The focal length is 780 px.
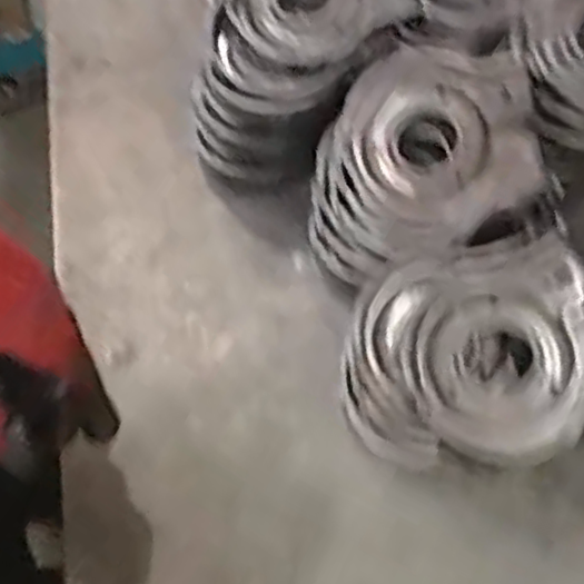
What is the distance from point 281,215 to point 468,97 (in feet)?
0.516

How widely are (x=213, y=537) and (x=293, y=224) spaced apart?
8.49 inches

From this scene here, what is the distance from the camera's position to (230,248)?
1.853ft

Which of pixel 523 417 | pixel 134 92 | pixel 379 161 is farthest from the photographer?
pixel 134 92

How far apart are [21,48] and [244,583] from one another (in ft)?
4.247

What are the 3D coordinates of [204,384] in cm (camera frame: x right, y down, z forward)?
(-5.9, 6.1, 52.6)

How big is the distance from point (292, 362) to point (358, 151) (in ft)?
0.477

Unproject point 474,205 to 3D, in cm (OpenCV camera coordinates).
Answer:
(11.2, -5.4, 48.4)

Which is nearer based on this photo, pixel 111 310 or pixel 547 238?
pixel 547 238

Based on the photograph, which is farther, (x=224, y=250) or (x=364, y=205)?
(x=224, y=250)

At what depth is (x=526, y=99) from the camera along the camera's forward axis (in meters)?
0.492

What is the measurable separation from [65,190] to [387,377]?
29.6cm

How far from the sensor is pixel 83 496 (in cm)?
47.6

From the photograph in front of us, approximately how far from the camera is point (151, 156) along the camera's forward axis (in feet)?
2.021

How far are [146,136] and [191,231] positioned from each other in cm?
11.3

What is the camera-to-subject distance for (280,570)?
46.9cm

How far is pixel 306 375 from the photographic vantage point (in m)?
0.519

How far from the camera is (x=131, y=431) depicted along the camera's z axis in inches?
19.89

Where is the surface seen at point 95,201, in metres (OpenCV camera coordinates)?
(-0.151, -0.069, 0.591)

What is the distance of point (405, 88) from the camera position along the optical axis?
49.8 centimetres

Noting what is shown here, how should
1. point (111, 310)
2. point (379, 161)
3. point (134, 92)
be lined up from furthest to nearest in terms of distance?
point (134, 92)
point (111, 310)
point (379, 161)

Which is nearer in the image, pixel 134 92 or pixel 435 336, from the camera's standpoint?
pixel 435 336

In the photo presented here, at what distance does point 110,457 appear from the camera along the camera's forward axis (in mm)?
494
